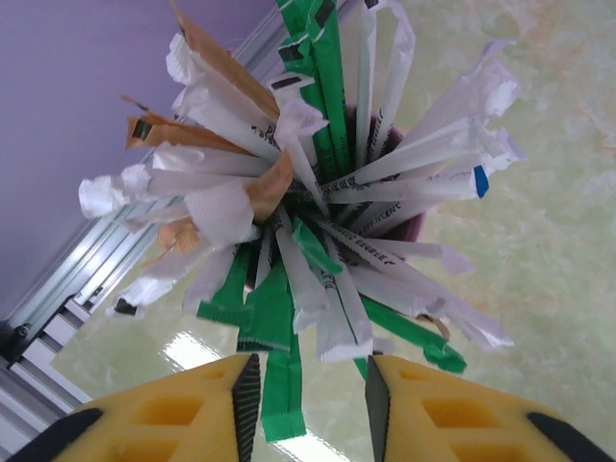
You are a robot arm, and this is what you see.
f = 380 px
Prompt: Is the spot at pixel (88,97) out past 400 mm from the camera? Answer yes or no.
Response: no

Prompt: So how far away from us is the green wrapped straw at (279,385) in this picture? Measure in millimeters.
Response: 122 mm

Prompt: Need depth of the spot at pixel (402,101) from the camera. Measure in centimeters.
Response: 33.4 cm

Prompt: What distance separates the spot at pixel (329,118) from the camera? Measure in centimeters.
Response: 16.3 cm

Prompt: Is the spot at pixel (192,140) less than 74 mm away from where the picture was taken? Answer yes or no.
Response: no

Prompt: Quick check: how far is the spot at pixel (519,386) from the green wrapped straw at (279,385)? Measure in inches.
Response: 12.6 in

